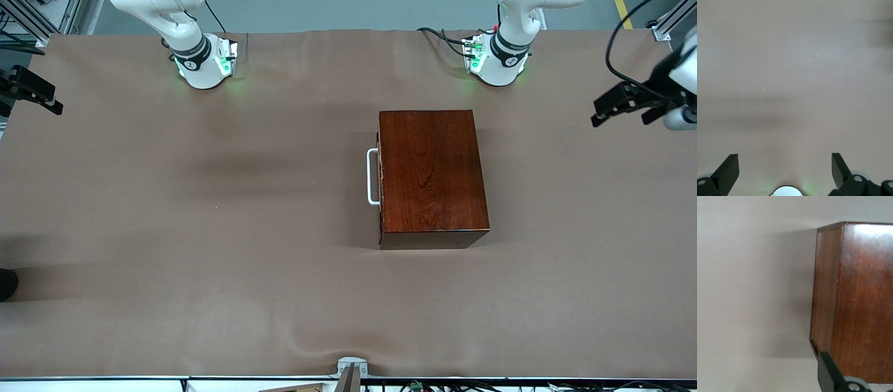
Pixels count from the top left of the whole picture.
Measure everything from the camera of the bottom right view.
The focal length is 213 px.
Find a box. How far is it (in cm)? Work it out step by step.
Location: (882, 303)
Opposite edges: (874, 382), (881, 224)
Span in the image = √((881 − 874)² + (382 − 224)²) = 158 px
True span ≈ 33.6 cm
Depth = focal length × true span / span in the image = 213 × 33.6 / 158 = 45.3 cm
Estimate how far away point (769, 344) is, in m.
0.672
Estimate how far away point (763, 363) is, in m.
0.684
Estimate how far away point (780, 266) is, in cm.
62.7
